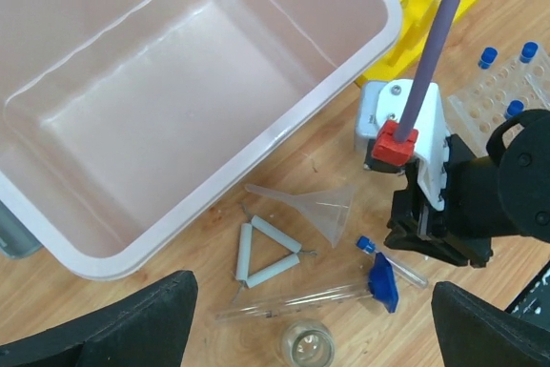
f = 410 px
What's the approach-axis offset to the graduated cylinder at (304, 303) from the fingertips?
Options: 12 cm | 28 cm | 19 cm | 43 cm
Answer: 12 cm
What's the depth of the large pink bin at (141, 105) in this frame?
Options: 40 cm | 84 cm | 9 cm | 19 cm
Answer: 40 cm
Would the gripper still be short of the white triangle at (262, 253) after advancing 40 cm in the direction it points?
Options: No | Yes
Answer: No
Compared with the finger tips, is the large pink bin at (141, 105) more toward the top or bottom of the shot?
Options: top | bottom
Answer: top
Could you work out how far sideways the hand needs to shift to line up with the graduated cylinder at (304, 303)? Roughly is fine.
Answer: 1 cm left
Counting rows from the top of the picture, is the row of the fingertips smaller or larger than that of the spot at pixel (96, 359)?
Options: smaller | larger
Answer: smaller
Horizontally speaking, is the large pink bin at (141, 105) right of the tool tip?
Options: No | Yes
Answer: No
